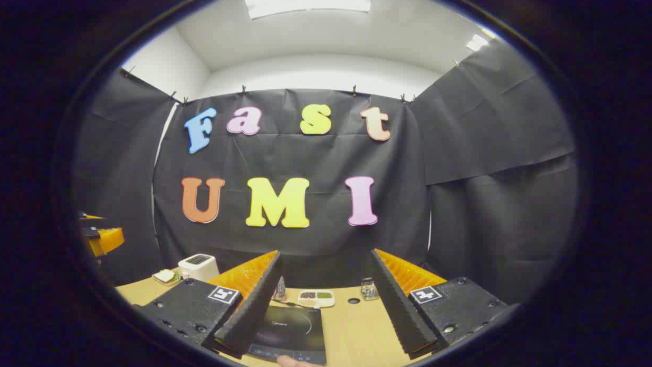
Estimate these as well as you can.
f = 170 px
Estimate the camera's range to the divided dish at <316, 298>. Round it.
approximately 61 cm
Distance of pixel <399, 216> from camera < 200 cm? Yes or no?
yes
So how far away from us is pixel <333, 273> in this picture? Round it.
approximately 85 cm
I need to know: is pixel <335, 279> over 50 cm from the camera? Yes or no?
yes
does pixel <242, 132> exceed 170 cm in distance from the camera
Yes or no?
no
